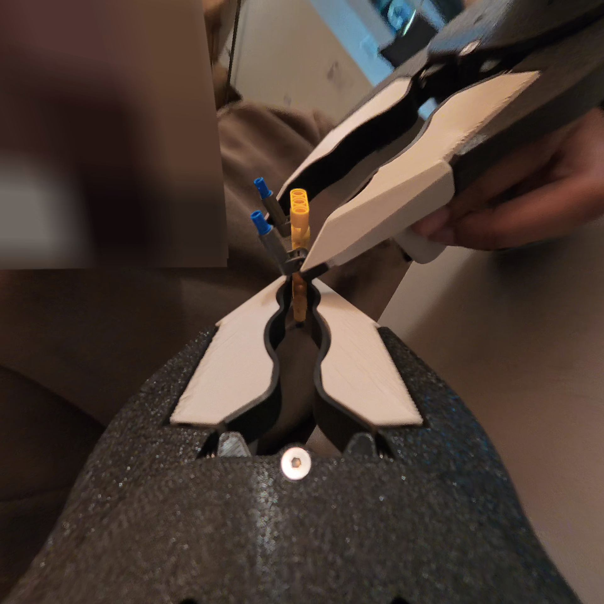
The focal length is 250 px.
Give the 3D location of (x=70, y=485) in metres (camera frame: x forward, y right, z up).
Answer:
(0.172, -0.158, -0.125)

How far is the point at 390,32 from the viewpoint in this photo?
343.6 cm

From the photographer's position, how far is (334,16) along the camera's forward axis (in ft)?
10.005

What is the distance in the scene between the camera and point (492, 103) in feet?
0.284

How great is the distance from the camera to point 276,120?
11.74 inches

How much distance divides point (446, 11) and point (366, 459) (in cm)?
520.9

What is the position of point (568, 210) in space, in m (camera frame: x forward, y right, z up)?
(0.092, 0.097, 0.033)

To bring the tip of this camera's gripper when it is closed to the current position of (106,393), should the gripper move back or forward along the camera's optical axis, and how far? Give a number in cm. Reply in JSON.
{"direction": "forward", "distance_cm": 3.2}

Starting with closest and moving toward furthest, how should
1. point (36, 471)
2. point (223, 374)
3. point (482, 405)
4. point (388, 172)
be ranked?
point (223, 374) → point (388, 172) → point (482, 405) → point (36, 471)

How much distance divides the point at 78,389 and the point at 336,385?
20.3 cm

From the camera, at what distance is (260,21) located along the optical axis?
3.236 meters

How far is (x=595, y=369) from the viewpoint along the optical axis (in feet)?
0.340

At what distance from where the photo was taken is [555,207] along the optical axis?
9.3 cm

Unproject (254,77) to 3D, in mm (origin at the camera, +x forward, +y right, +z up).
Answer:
(3731, -702, 3305)

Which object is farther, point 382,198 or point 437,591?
point 382,198

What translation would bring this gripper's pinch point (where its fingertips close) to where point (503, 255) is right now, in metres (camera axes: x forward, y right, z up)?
(0.029, 0.144, 0.019)

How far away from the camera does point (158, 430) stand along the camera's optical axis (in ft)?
0.202

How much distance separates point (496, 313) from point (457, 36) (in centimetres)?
14.2

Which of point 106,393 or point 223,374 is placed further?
point 106,393

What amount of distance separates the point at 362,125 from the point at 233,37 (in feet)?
16.247

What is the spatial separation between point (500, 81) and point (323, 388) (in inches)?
4.83

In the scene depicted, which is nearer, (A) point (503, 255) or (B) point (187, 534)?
(B) point (187, 534)

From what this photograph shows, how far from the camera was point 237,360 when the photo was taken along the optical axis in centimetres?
8.1

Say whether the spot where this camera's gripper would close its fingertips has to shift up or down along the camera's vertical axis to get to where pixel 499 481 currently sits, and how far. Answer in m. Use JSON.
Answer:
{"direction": "down", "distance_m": 0.052}

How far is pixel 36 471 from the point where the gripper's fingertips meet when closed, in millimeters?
213

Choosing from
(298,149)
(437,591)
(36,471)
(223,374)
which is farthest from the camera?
(298,149)

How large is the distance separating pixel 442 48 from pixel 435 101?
0.064ft
